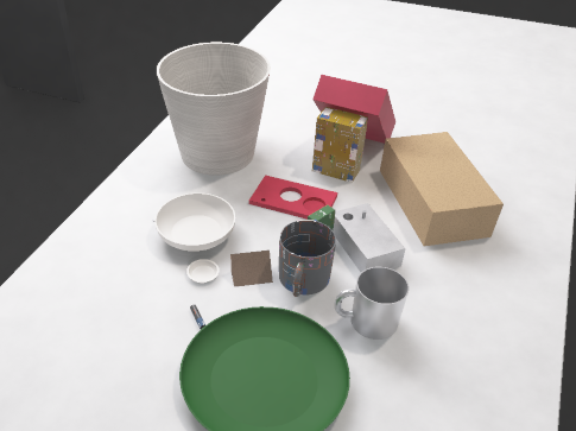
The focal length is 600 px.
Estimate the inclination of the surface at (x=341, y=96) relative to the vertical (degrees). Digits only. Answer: 47
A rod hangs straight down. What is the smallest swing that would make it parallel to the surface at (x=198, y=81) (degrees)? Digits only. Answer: 9
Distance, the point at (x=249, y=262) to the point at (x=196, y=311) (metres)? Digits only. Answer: 0.119
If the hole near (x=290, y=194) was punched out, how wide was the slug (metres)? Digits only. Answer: 0.041
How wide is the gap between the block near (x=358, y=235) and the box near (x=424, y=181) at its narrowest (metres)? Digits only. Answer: 0.058
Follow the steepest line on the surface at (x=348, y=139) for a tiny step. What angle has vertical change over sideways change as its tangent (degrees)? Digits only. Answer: 90
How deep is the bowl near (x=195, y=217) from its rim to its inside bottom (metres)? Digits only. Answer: 0.030
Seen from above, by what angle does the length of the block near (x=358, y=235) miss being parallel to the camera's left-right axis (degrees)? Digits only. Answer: 66
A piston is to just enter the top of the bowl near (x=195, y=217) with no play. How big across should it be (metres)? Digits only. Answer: 0.130
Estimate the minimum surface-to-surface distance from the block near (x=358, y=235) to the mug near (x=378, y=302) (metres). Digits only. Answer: 0.056
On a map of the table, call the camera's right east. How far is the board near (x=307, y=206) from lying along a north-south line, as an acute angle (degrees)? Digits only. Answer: 72
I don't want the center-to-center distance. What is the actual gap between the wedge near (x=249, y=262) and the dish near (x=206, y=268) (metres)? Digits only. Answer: 0.019
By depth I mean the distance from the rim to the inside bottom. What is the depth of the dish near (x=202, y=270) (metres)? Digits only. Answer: 0.006
